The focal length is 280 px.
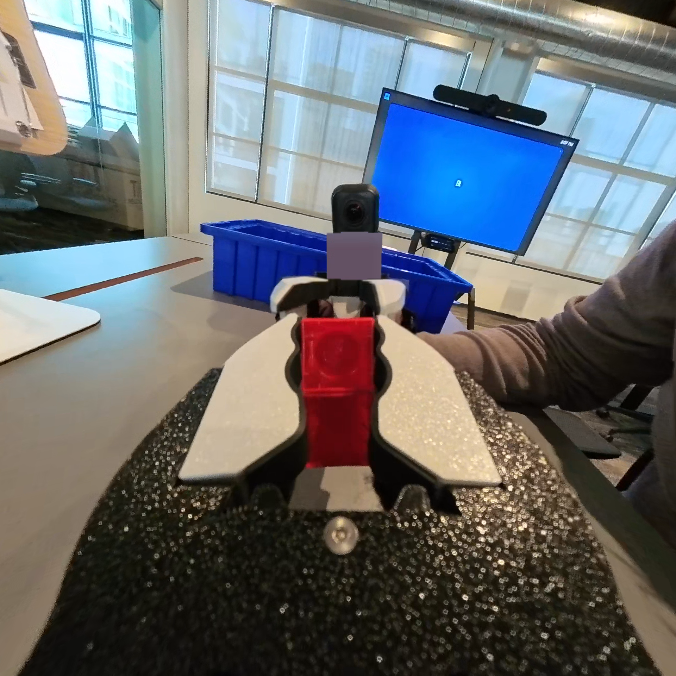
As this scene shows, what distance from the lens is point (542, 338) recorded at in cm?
33.2

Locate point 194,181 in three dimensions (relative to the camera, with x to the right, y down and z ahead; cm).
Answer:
(-193.8, -211.4, 382.2)

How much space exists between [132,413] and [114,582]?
0.192 meters

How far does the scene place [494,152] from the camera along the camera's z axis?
7.989 ft

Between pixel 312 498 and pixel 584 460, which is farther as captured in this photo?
pixel 584 460

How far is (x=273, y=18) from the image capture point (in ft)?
10.583

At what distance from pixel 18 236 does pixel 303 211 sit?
2.905m

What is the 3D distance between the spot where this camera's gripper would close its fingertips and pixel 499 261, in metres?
4.626

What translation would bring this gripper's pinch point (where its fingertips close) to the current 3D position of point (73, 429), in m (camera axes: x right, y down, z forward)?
(-0.170, 0.067, 0.038)

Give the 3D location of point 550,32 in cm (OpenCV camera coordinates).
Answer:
(190.4, -273.7, 254.2)

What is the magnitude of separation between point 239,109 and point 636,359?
4651 millimetres

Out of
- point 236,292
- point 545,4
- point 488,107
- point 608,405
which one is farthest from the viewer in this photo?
point 545,4

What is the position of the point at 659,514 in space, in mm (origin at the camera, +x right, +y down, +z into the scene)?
(261, 143, 230)

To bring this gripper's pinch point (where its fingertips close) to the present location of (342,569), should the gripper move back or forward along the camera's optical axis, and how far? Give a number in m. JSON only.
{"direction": "back", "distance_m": 0.099}

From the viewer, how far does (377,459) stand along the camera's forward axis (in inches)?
2.95

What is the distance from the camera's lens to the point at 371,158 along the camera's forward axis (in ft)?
8.148

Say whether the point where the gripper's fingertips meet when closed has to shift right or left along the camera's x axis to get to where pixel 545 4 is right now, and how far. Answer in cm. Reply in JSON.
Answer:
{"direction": "right", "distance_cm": 179.4}

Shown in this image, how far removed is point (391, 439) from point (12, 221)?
13.002 feet

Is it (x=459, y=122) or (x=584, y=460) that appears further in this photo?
(x=459, y=122)

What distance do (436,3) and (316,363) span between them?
395.3 centimetres

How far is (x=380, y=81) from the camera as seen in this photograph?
338.5cm

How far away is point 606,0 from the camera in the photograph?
2743mm

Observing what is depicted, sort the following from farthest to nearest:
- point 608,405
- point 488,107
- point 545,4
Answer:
1. point 545,4
2. point 488,107
3. point 608,405

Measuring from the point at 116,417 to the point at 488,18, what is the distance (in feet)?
13.308

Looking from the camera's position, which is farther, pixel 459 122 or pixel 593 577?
pixel 459 122

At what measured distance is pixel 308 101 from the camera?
11.526 ft

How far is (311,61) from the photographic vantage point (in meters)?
3.362
